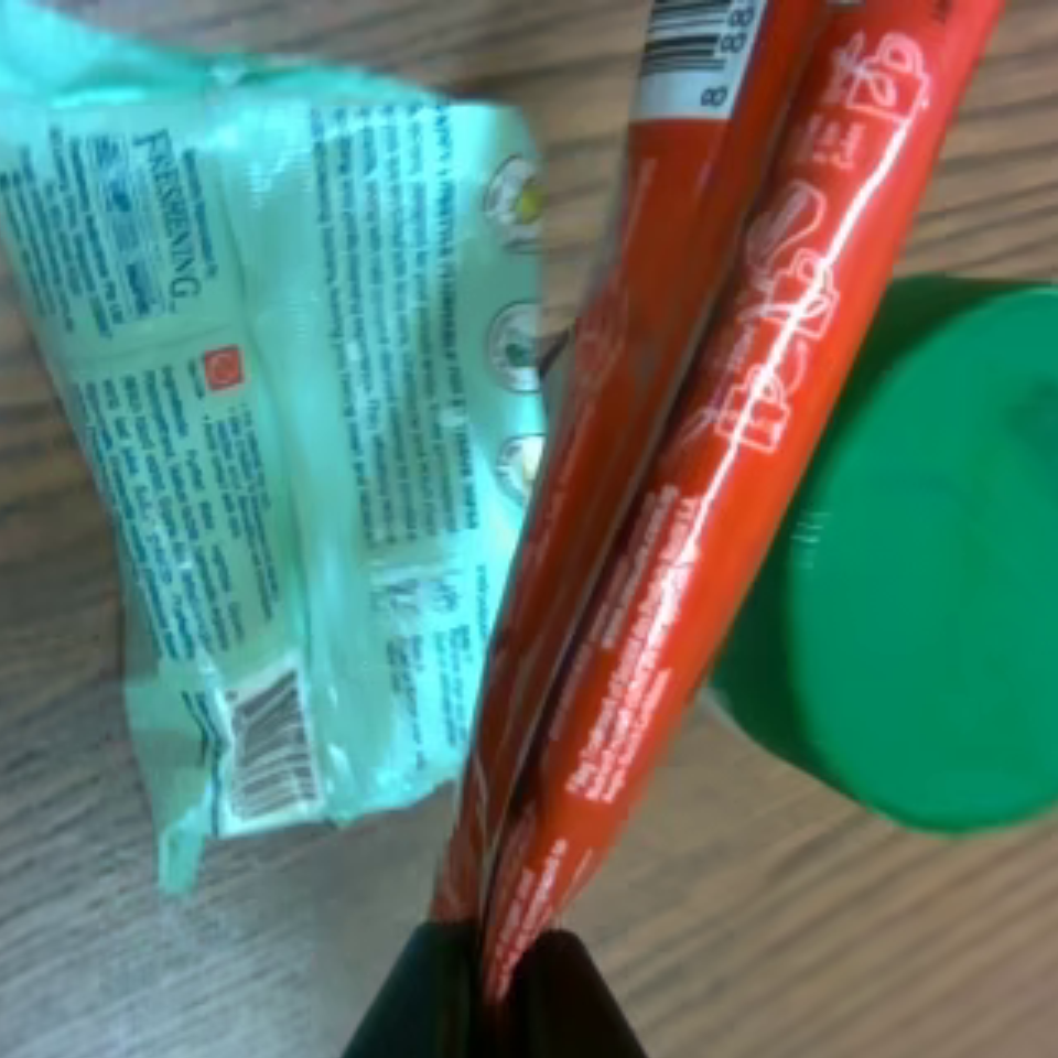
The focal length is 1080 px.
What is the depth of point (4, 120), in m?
0.13
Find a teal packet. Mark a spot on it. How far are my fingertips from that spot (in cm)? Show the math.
Where the fingertips would meet: at (510, 984), depth ≈ 9.5 cm
Teal packet: at (269, 213), depth ≈ 13.4 cm
Ahead = object depth − fingertip depth = 13.4 − 9.5 = 3.9 cm
Right of the fingertips ≈ -3.0 cm
Down from the fingertips ≈ -8.2 cm
Straight-line distance = √(ahead² + right² + down²) = √(3.9² + (-3.0)² + (-8.2)²) = 9.6 cm
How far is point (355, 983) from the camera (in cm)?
20.2
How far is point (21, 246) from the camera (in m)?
0.13
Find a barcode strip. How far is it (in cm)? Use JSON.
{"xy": [276, 765], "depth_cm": 16.8}
